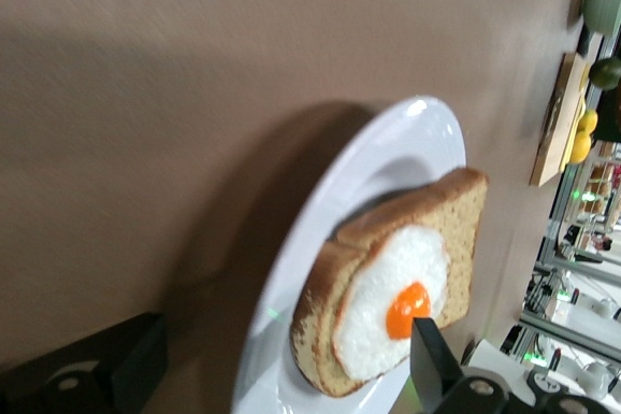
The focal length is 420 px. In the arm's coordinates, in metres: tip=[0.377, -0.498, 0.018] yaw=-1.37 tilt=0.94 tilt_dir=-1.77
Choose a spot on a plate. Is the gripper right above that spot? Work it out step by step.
Plate: pixel (410, 145)
Where the gripper would land: (236, 308)
Error right in the picture ≈ 0.092 m
Error up in the picture ≈ 0.057 m
Picture right, in the arm's axes = (cos(yaw), sin(yaw)) = (cos(-1.37), sin(-1.37)) = (0.199, -0.980)
Picture up, in the arm's axes = (-sin(yaw), cos(yaw)) = (0.980, 0.199)
Move = error right × picture right + error up × picture up = 0.092 × (0.199, -0.980) + 0.057 × (0.980, 0.199) = (0.074, -0.079) m
Goal = tip + move = (0.377, -0.498) + (0.074, -0.079) = (0.451, -0.577) m
Distance to move = √(0.074² + (-0.079)²) = 0.108 m
Lined up (within 0.02 m)? 0.108 ≥ 0.02, so no
